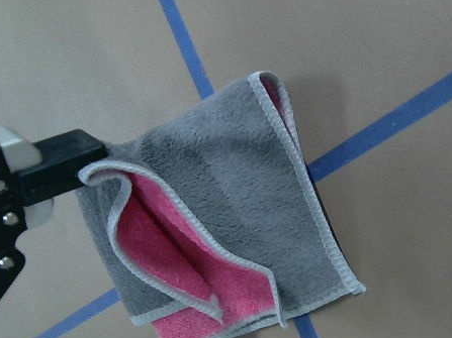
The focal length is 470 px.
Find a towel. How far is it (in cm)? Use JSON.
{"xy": [214, 241], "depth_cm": 24.5}
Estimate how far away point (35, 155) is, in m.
0.188
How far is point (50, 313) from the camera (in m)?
0.375
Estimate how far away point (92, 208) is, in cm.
25.5
